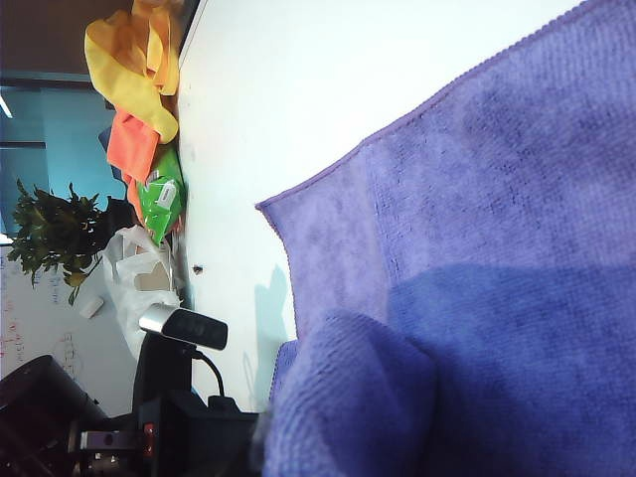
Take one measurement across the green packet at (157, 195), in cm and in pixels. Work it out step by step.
Physical span: about 8.0 cm
Opposite edges: (140, 199), (184, 190)
Apparent span = sqrt((184 - 140)^2 + (199 - 190)^2) = 45 px
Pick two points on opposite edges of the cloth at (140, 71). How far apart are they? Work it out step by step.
Physical span: about 13.6 cm
Opposite edges: (89, 71), (178, 71)
Apparent span = 178 - 89 = 89 px
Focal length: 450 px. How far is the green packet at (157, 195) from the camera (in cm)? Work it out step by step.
Distance from the camera = focal length * physical span / apparent span = 450 * 8.0 / 45 = 80.0 cm
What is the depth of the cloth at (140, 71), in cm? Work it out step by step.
Distance from the camera = focal length * physical span / apparent span = 450 * 13.6 / 89 = 68.8 cm
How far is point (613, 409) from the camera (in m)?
0.133
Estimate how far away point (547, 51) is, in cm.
14.5
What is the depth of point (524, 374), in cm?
16.1
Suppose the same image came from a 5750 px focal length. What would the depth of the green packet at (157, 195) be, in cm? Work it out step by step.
Distance from the camera = focal length * physical span / apparent span = 5750 * 8.0 / 45 = 1022.2 cm
